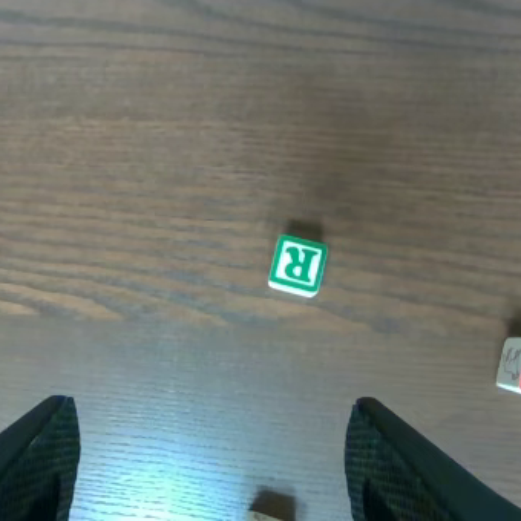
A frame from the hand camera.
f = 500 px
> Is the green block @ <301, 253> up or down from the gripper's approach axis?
Down.
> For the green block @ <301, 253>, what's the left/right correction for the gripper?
Right by 5.5 cm.
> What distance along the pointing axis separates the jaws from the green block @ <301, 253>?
19.2 cm.
